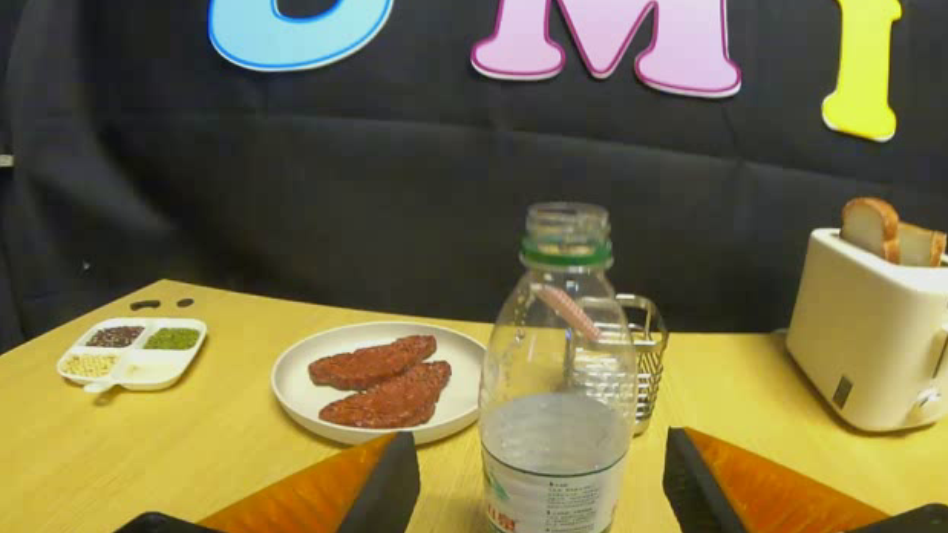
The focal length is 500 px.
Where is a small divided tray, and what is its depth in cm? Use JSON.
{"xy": [152, 345], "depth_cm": 38.7}
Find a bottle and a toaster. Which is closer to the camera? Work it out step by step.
Bottle: pixel (555, 403), depth: about 15.4 cm
Toaster: pixel (887, 319), depth: about 32.7 cm
Depths: 15.4 < 32.7
Closer to the camera: bottle
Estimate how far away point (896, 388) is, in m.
0.320
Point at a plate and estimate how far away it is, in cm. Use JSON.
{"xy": [302, 398], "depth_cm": 37.5}
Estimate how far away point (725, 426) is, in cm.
37.5
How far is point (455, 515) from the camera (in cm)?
25.7
